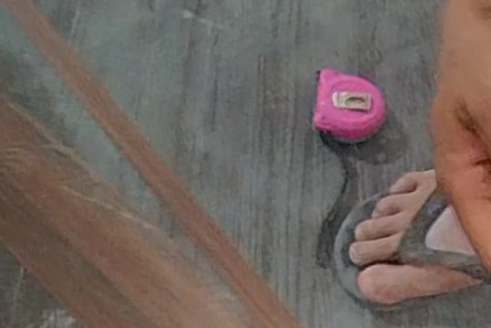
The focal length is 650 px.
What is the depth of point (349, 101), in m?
0.620
